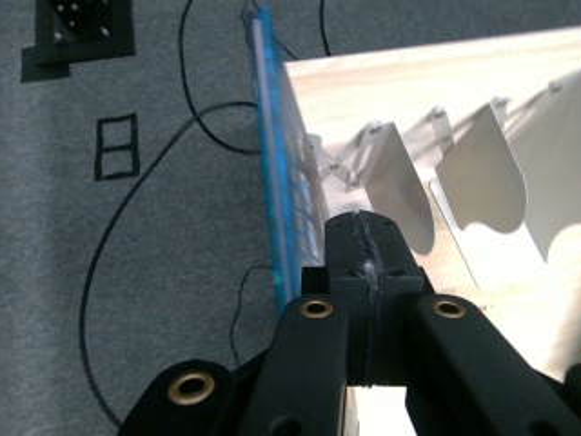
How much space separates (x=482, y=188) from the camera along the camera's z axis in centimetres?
34.1

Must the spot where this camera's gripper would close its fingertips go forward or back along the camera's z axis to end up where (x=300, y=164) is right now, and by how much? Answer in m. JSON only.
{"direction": "forward", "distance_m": 0.066}

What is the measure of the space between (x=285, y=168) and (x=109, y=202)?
1.100 m

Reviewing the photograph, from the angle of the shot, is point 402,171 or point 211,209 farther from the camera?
point 211,209

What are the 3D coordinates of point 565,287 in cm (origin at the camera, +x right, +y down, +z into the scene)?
(30.3, 7.7, 40.7)

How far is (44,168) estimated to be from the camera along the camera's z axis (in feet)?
3.797

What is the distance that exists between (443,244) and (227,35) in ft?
3.713

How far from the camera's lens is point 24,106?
121.6 centimetres

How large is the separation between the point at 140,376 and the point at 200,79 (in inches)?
33.94

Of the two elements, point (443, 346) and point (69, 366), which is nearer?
point (443, 346)

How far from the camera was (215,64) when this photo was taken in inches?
49.53

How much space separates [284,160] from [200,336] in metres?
0.956

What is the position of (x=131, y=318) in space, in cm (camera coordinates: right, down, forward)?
(-40.0, 25.6, 103.0)

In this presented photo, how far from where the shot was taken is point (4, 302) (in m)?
1.054

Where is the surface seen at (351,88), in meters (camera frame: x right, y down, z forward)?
(0.077, -0.162, 0.485)

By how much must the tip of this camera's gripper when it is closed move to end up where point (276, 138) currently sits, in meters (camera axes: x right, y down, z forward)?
(-0.024, -0.035, 0.030)

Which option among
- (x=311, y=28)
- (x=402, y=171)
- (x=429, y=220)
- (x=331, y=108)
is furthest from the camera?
(x=311, y=28)

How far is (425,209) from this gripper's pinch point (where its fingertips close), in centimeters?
19.4

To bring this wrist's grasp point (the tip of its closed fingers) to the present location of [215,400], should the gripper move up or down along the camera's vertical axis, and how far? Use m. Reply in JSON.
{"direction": "down", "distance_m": 0.018}

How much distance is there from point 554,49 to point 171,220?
0.940m

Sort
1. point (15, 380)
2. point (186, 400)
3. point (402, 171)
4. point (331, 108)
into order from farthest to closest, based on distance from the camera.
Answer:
1. point (15, 380)
2. point (331, 108)
3. point (402, 171)
4. point (186, 400)

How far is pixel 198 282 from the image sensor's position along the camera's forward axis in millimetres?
1054

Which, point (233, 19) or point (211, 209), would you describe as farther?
point (233, 19)

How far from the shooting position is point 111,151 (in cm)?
117.0

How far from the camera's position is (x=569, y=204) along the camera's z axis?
0.357 metres

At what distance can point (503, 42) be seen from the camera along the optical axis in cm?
50.6

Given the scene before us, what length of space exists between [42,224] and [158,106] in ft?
1.503
